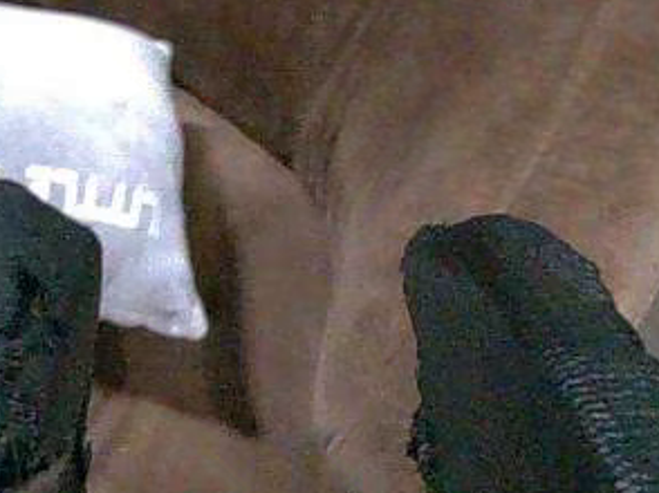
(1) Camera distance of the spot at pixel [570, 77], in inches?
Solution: 17.8 inches
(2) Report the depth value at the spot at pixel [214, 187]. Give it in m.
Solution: 0.699 meters
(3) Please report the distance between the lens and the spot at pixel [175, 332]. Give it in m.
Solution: 0.497 meters
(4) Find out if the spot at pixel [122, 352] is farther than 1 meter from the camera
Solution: No
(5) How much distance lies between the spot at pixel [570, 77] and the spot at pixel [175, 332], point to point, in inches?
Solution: 9.5 inches
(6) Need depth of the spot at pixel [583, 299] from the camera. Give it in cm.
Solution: 8.3 centimeters
